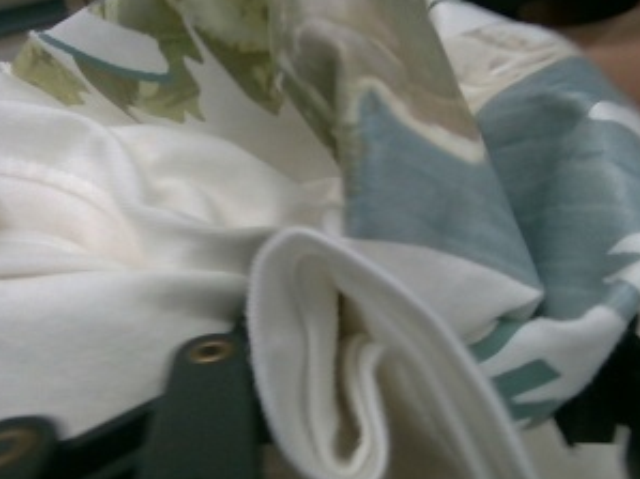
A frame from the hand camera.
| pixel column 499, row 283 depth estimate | 0.075 m |
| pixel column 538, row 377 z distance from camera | 0.069 m |
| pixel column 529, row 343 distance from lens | 0.069 m |
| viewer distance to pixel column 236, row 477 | 0.051 m |
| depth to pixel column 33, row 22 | 1.233 m |
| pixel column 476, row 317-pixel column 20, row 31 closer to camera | Pixel column 476, row 317 |
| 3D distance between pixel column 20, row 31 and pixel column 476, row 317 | 1.473 m |
